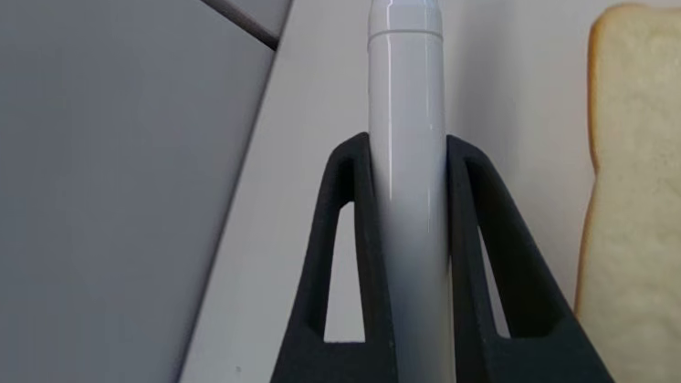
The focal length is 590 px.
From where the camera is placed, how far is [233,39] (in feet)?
0.69

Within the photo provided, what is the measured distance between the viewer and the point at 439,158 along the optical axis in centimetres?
12.0

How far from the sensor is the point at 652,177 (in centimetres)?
12.4

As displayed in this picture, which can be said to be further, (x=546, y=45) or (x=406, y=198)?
(x=546, y=45)

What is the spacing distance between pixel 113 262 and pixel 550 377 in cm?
15.1

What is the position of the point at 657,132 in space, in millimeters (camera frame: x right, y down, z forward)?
(69, -13, 125)

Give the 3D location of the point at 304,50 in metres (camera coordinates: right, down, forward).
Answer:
(-0.013, -0.053, 0.222)

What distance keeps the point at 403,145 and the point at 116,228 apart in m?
0.11

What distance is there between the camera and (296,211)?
0.673ft

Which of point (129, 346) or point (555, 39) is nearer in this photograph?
point (555, 39)

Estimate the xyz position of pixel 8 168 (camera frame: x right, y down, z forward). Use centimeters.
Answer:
(-8.8, -0.6, 16.1)

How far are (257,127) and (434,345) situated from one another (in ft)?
0.44

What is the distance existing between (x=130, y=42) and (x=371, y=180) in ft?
0.34

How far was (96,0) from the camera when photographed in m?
0.17

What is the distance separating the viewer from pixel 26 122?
16.2 centimetres

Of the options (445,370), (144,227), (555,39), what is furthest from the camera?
(144,227)

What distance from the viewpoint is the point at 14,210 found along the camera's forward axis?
164 mm

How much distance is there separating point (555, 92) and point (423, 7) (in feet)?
0.19

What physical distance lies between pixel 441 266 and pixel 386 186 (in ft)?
0.06

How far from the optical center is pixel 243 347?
0.20 meters

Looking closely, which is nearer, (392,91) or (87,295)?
(392,91)

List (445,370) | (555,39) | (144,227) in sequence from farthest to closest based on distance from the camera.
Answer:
(144,227) → (555,39) → (445,370)

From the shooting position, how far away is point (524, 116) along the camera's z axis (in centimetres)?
16.6
